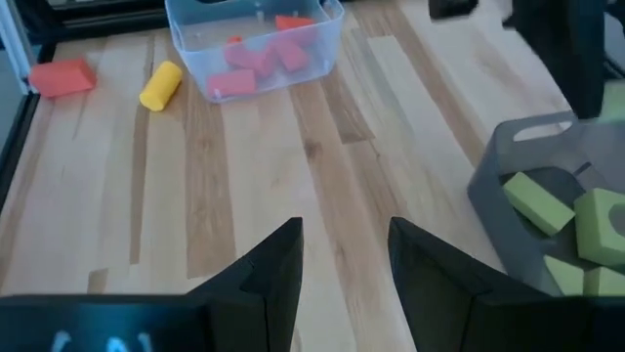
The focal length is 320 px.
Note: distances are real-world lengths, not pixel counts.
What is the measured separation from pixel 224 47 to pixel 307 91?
0.386ft

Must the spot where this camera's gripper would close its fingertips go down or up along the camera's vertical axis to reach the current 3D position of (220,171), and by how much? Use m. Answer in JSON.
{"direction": "up", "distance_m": 0.025}

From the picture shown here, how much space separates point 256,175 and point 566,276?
0.291 m

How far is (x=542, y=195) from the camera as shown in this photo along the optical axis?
0.999 ft

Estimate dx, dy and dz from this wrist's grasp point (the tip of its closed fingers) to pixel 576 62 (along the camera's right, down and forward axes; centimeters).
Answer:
(13.5, -8.3, 6.6)

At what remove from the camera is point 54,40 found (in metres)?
0.465

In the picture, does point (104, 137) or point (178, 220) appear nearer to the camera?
point (178, 220)

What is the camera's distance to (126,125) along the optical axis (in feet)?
1.255

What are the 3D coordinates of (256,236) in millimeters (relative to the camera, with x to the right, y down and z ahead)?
(-58, 56, 305)

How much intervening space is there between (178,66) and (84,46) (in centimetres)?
16.0

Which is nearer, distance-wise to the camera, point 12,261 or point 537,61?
point 12,261

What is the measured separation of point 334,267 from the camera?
288mm

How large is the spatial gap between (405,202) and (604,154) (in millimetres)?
198

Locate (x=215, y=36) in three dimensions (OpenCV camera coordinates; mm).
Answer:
(-151, -211, 472)

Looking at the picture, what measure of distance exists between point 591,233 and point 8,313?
36.9 centimetres

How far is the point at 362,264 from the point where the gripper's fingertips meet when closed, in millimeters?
193

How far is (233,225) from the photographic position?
311 mm

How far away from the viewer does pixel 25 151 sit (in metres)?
0.363

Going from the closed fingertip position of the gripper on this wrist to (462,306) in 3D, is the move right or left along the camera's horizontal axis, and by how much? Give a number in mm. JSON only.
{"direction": "right", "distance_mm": 18}

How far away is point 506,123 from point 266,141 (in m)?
0.242

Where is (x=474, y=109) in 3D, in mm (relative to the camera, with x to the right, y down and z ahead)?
(197, -85, 392)

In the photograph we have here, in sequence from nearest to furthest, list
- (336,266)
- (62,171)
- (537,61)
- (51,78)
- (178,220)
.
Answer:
(336,266), (178,220), (62,171), (51,78), (537,61)

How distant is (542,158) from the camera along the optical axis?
328mm

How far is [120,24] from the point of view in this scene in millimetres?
474

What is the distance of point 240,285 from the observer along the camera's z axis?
61 millimetres

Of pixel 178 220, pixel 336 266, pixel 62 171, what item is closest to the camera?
pixel 336 266
